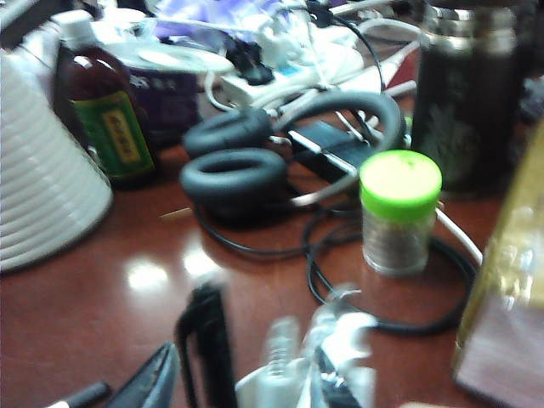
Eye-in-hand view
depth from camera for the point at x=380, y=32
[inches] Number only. 28
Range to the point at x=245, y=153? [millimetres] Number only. 373
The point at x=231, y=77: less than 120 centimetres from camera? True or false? true
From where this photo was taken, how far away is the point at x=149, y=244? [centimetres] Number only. 36
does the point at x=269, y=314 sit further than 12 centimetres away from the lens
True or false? true
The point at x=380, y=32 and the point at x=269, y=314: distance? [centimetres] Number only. 62
